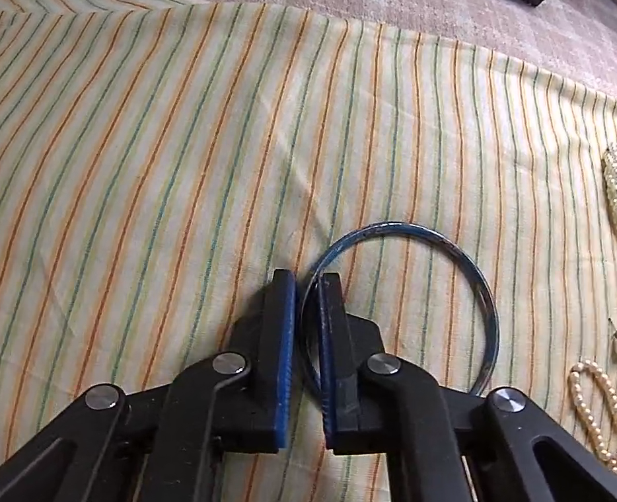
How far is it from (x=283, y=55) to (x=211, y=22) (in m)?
0.034

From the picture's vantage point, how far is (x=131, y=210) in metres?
0.118

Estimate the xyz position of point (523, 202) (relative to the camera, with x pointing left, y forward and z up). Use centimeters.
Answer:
(-8.8, 14.9, 1.7)

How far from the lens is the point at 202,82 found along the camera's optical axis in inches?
5.35

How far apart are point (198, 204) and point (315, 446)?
8.2 cm

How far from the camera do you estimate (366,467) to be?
0.365ft

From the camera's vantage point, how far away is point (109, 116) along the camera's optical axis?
125mm

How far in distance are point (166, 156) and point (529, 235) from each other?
13.8cm

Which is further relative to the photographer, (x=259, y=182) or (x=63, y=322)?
(x=259, y=182)

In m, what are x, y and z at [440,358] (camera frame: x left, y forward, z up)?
(-0.043, 0.125, -0.036)

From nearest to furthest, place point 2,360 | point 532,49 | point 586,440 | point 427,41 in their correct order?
point 2,360 < point 586,440 < point 427,41 < point 532,49

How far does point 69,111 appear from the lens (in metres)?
0.122

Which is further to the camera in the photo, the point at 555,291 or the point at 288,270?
the point at 555,291

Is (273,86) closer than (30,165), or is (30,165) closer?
(30,165)

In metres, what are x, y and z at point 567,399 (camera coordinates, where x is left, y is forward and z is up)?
(-0.100, 0.129, -0.063)

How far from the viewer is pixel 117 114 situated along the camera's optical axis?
126 mm

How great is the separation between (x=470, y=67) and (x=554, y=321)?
0.120 metres

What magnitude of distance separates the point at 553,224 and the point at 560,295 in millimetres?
30

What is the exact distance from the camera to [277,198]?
5.11 inches

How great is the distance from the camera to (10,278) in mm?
104

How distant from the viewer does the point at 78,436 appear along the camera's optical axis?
0.059 meters

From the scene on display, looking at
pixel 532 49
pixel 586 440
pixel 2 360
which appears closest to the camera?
pixel 2 360

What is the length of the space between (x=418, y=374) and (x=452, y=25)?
17.7 cm
